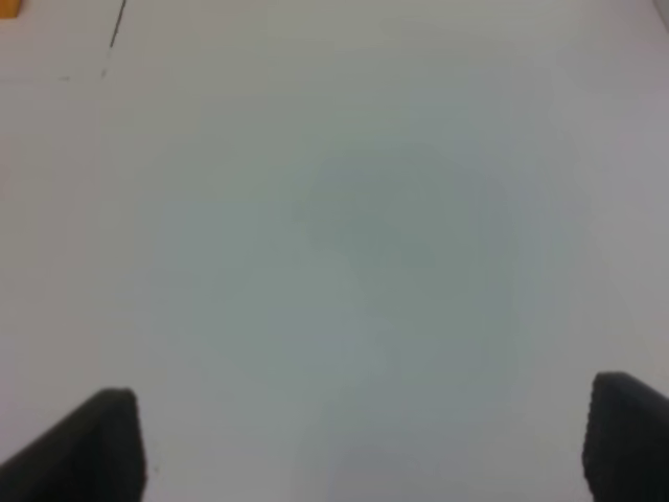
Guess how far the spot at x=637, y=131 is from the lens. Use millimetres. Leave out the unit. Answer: 474
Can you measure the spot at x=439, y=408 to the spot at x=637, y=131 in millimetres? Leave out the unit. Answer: 269
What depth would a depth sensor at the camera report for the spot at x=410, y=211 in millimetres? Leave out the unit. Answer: 431
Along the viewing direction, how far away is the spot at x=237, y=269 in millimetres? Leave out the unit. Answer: 402
